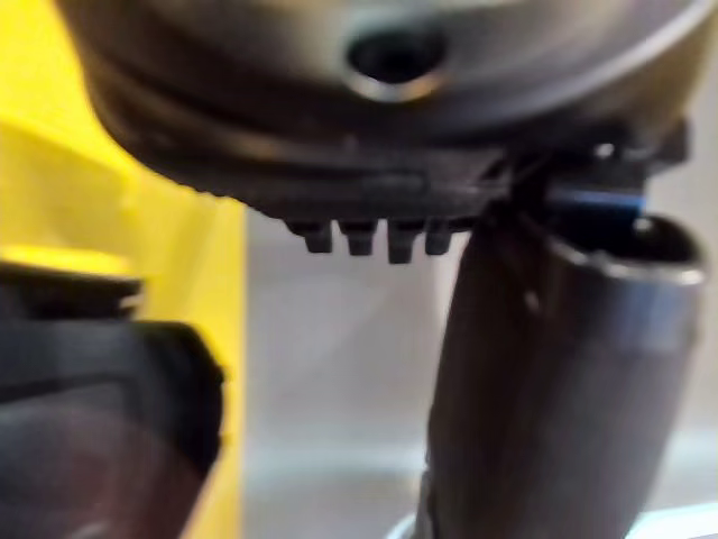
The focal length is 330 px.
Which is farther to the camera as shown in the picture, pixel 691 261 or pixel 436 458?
pixel 436 458

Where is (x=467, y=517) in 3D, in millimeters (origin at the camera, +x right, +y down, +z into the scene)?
(19, 46, 68)

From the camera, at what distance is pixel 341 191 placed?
2.41 inches

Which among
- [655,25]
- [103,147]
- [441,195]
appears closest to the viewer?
[655,25]

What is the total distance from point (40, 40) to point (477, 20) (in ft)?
0.676

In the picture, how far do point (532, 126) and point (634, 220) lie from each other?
2.2 cm

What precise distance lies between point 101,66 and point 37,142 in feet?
0.508

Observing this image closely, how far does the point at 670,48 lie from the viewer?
42mm

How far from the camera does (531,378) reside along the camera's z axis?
2.08 inches

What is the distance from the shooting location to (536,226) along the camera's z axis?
0.053 metres

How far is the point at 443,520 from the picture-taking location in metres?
0.076

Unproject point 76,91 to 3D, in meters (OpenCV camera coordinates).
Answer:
(-0.151, -0.100, 0.167)

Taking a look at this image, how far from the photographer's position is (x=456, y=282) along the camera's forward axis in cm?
7.3

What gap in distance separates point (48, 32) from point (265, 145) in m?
0.188

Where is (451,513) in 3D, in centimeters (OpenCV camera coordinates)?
(1.7, 4.8, 7.2)

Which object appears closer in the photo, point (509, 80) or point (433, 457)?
point (509, 80)

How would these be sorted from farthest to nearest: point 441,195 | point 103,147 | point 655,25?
1. point 103,147
2. point 441,195
3. point 655,25

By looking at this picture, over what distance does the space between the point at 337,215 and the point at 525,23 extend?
0.043 meters

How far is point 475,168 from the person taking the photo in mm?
56

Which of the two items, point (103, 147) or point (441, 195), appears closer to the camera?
point (441, 195)

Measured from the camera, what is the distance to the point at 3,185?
5.12 inches

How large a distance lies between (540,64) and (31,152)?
20.0 cm

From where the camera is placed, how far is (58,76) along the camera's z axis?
0.154 meters
